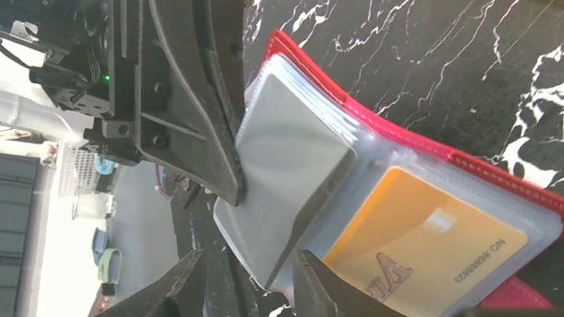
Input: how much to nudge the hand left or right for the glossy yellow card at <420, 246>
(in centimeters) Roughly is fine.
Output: right by 6
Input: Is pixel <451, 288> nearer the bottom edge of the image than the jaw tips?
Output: yes
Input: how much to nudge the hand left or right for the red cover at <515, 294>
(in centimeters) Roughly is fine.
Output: right by 11
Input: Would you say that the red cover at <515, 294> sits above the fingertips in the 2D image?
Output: no
